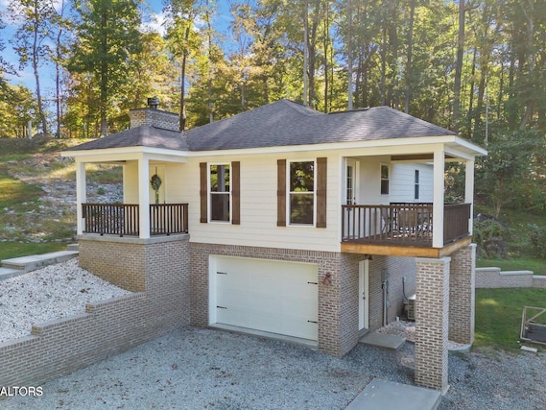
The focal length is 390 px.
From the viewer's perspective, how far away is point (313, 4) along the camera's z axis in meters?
27.3

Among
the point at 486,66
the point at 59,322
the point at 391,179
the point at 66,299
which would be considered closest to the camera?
the point at 59,322

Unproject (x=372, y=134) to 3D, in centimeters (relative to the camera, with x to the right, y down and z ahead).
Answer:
(218, -153, 864)

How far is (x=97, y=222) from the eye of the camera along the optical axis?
11.3 metres

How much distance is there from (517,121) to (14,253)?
2951 centimetres

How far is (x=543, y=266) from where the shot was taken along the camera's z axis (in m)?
16.6

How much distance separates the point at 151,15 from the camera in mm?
28068

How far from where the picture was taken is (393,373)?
8.71 metres

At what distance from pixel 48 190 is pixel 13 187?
1.48m

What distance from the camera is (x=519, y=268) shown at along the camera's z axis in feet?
52.5

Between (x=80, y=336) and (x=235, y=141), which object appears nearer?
(x=80, y=336)

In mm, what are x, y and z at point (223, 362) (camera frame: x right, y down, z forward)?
(-1110, 3494, 8695)

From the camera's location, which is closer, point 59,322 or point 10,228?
point 59,322

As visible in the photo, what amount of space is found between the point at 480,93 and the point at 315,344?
26.1 meters

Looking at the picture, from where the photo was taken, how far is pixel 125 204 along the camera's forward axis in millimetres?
11464

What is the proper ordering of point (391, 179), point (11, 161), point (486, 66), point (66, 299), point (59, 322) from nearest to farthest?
1. point (59, 322)
2. point (66, 299)
3. point (391, 179)
4. point (11, 161)
5. point (486, 66)

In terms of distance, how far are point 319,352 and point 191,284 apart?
413 centimetres

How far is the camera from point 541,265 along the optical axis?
658 inches

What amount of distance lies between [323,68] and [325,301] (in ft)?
87.9

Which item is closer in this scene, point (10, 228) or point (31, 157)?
point (10, 228)

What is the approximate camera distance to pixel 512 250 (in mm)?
18627

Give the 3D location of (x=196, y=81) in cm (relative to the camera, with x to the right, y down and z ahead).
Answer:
(-582, -938, 2964)

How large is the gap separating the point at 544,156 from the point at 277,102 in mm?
16974
